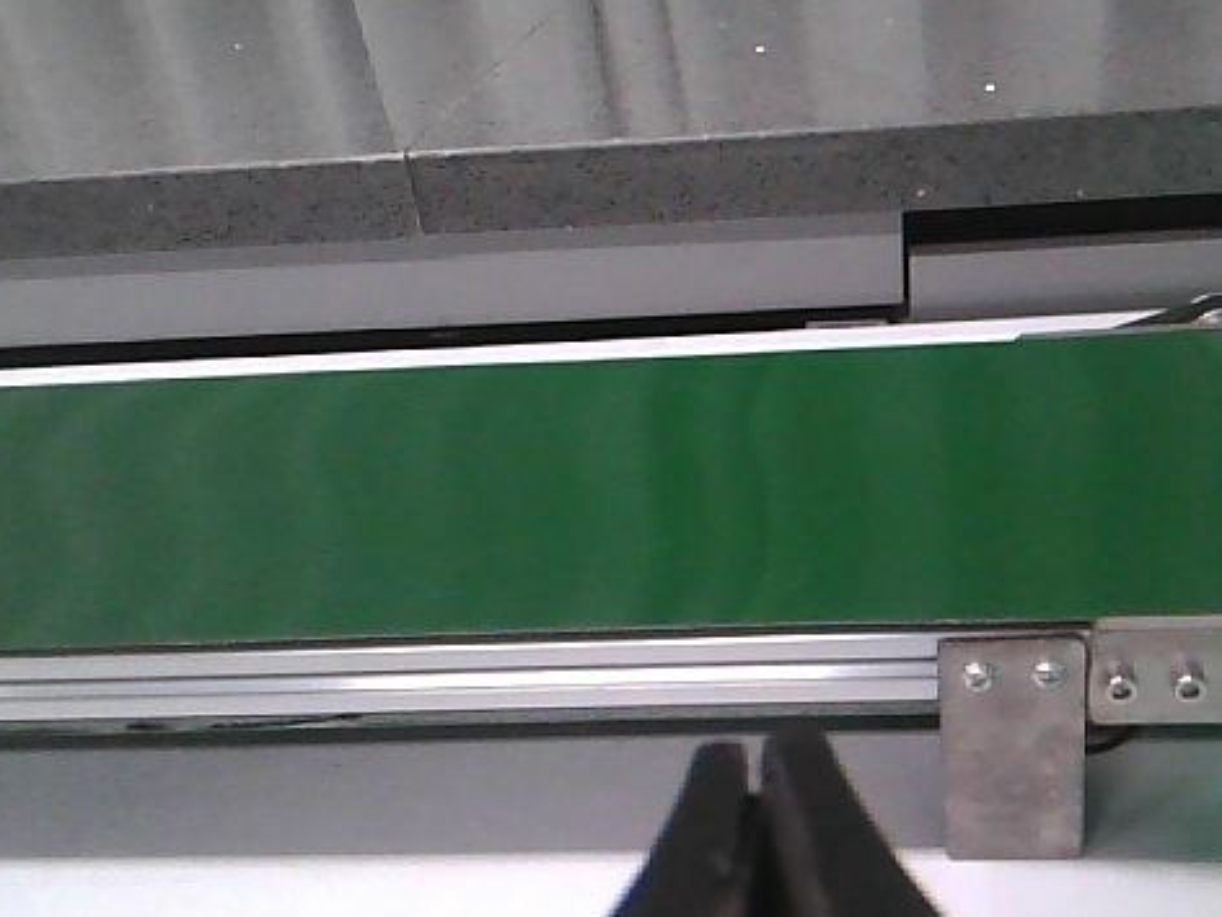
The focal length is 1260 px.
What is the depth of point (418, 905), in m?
0.328
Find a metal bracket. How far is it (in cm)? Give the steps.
Location: (1010, 690)
Endpoints: (943, 747), (1083, 747)
Apparent size = 1083 - 943 = 140 px
Actual size: about 3.2 cm
Distance from the camera = focal length * actual size / apparent size = 1260 * 3.2 / 140 = 28.8 cm
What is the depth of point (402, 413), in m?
0.403
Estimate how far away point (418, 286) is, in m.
0.596
